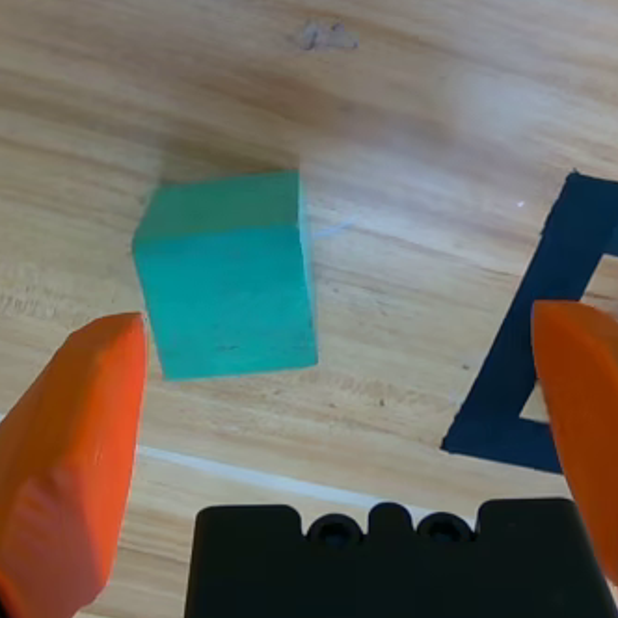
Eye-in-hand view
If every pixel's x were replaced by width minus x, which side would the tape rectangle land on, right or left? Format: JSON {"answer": "left"}
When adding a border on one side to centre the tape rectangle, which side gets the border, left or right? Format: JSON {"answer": "right"}
